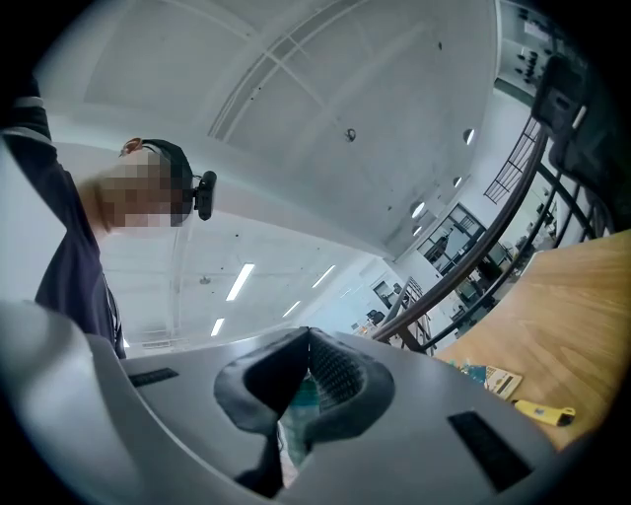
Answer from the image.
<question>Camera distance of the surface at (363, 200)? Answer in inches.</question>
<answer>Looks like 150.6 in.</answer>
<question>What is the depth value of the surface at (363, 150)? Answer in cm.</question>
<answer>Looks like 266.1 cm.</answer>
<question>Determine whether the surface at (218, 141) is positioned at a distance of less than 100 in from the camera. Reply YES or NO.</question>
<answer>YES</answer>
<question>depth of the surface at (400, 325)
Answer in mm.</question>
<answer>Approximately 745 mm.</answer>
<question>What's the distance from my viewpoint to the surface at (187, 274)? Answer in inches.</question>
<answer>101.9 in, roughly.</answer>
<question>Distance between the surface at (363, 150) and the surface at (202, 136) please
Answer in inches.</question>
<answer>Roughly 113.4 in in a straight line.</answer>
